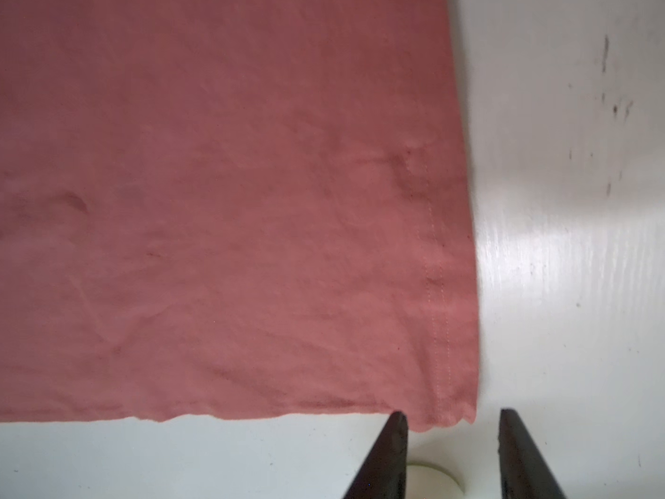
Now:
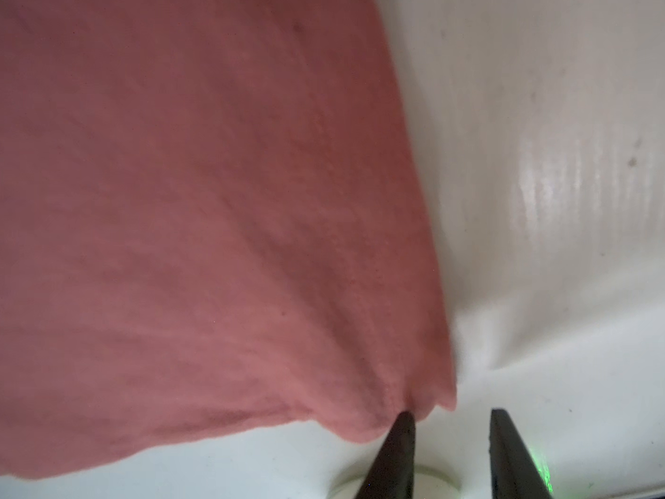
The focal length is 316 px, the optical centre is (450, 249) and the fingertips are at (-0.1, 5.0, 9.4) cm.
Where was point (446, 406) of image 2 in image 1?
[469, 418]
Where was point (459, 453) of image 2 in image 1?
[468, 462]
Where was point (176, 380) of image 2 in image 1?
[326, 375]
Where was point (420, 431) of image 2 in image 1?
[442, 437]
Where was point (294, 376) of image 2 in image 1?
[389, 383]
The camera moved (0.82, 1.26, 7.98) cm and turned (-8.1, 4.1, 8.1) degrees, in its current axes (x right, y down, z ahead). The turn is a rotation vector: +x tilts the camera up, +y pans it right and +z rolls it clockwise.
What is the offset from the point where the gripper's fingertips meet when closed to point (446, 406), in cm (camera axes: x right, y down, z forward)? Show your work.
In image 1: (469, 418)
Lens distortion: small, but non-square pixels can throw off triangulation
Estimated depth: about 11.0 cm
Right of the camera: about -0.2 cm
Down from the camera: about 5.1 cm
From the fingertips = (right, down, depth) - fingertips = (-0.2, 5.1, 11.0) - (-0.1, 5.0, 9.4) = (-0.1, 0.1, 1.6) cm
If I closed now, would that point be between the fingertips? maybe
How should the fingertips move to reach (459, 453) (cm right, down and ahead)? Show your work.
In image 1: (468, 462)
Lens distortion: small, but non-square pixels can throw off triangulation
Estimated depth: about 13.1 cm
Right of the camera: about 0.3 cm
Down from the camera: about 8.0 cm
From the fingertips = (right, down, depth) - fingertips = (0.3, 8.0, 13.1) - (-0.1, 5.0, 9.4) = (0.4, 3.0, 3.7) cm
If I closed now, would that point be between the fingertips? no
